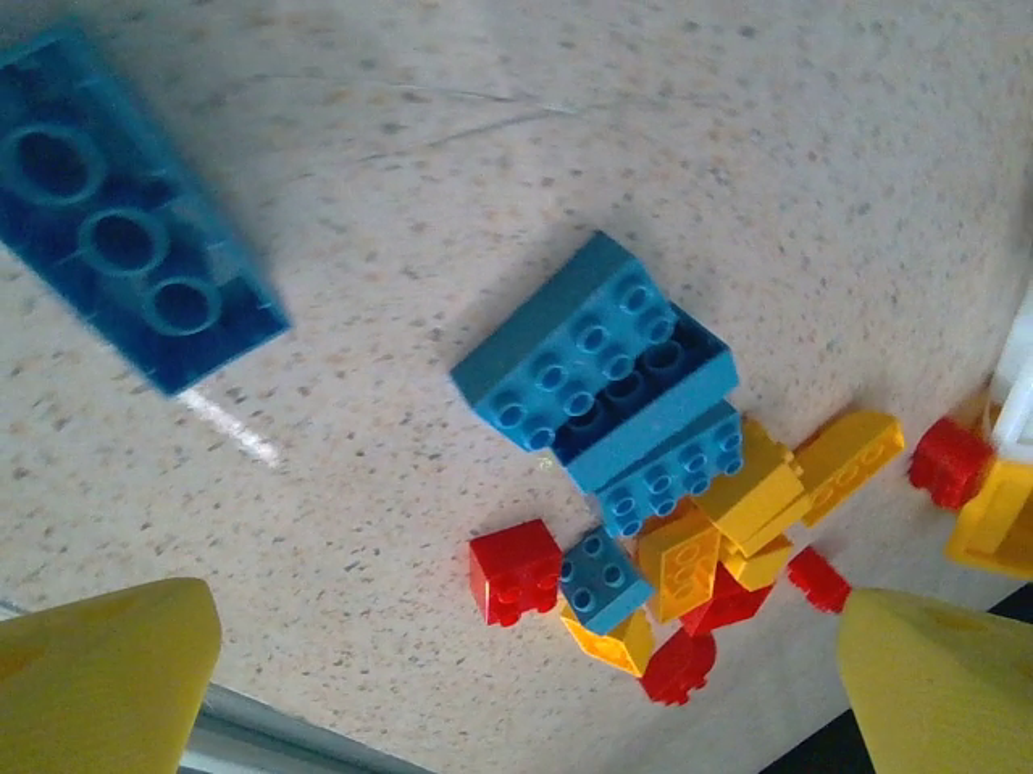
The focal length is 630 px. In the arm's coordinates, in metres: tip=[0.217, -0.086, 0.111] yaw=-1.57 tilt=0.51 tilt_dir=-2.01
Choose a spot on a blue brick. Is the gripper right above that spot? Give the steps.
Blue brick: pixel (138, 210)
Going straight down, the gripper lands at: (352, 299)
Error right in the image ≈ -0.038 m
Error up in the image ≈ 0.040 m
Image right, in the arm's axes = (cos(yaw), sin(yaw)) = (cos(-1.57), sin(-1.57)) = (0.001, -1.000)
Image up, in the arm's axes = (-sin(yaw), cos(yaw)) = (1.000, 0.001)
Move = error right × image right + error up × image up = -0.038 × (0.001, -1.000) + 0.040 × (1.000, 0.001) = (0.040, 0.038) m
Goal = tip + move = (0.217, -0.086) + (0.040, 0.038) = (0.257, -0.048) m
Length of the move = √(0.040² + 0.038²) = 0.055 m
Lined up (within 0.02 m)? 0.055 ≥ 0.02, so no
